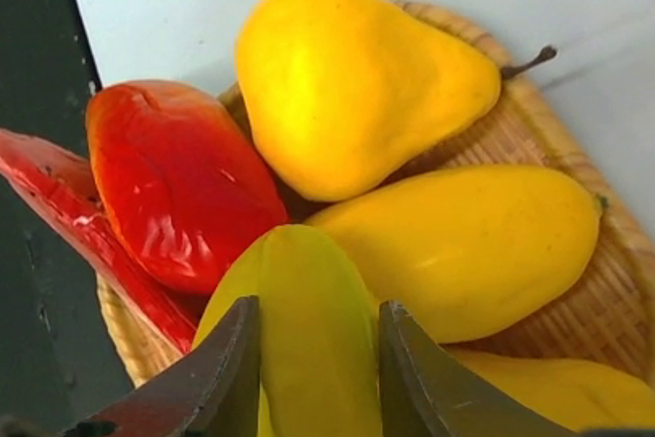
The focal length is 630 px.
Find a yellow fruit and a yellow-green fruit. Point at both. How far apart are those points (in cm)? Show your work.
Yellow fruit: pixel (581, 395), depth ≈ 17.9 cm
Yellow-green fruit: pixel (473, 244), depth ≈ 18.7 cm
Offset across the image ≈ 5.2 cm
Depth offset = 18.7 − 17.9 = 0.8 cm
Total distance = √(offset across the image² + depth offset²) = √(5.2² + 0.8²) = 5.3 cm
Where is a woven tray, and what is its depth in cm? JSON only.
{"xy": [617, 320], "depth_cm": 21.3}
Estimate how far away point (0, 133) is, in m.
0.22
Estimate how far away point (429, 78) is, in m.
0.21
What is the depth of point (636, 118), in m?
0.23
